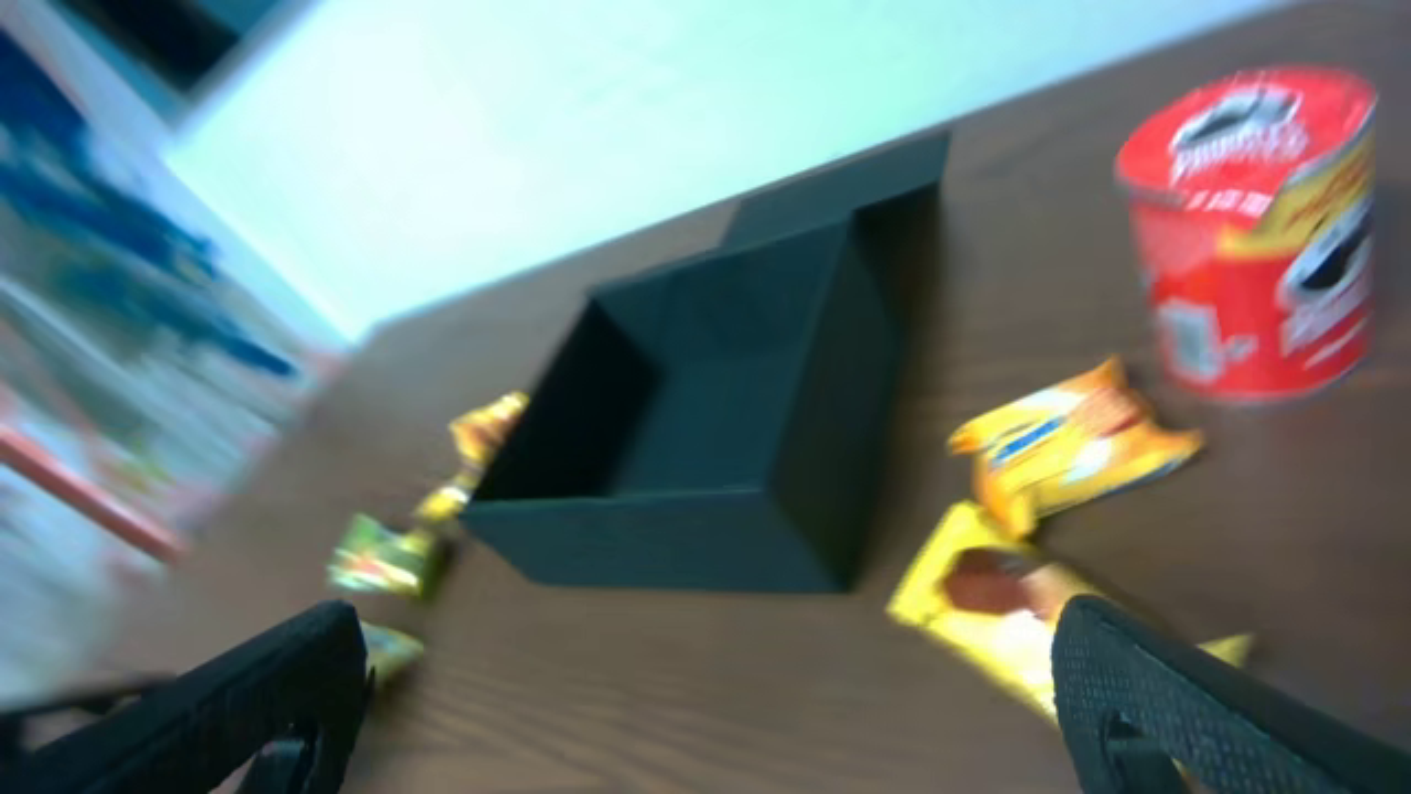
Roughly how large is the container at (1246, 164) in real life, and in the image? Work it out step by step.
True size ≈ 12.0 cm
Edges: (1245, 73), (1245, 400)
Size in pixels = 400 − 73 = 327 px
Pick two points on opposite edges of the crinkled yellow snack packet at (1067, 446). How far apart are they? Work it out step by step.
True size ≈ 7.2 cm
Edges: (975, 488), (1150, 410)
Size in pixels = √((1150 − 975)² + (488 − 410)²) = 192 px
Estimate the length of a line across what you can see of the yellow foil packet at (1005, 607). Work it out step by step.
True size ≈ 4.6 cm
Edges: (970, 663), (1040, 555)
Size in pixels = √((1040 − 970)² + (663 − 555)²) = 129 px
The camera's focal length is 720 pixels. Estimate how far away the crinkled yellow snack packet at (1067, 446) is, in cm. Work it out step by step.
Distance = focal length × true size ÷ size in pixels = 720 × 7.2 ÷ 192 = 27.0 cm
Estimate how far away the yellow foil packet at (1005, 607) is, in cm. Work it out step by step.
Distance = focal length × true size ÷ size in pixels = 720 × 4.6 ÷ 129 = 25.7 cm
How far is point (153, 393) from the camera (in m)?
1.08
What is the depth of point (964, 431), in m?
0.32
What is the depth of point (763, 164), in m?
0.69
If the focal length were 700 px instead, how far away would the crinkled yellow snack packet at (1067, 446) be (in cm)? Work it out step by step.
Distance = focal length × true size ÷ size in pixels = 700 × 7.2 ÷ 192 = 26.2 cm
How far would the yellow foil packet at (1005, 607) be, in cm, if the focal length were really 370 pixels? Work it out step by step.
Distance = focal length × true size ÷ size in pixels = 370 × 4.6 ÷ 129 = 13.2 cm
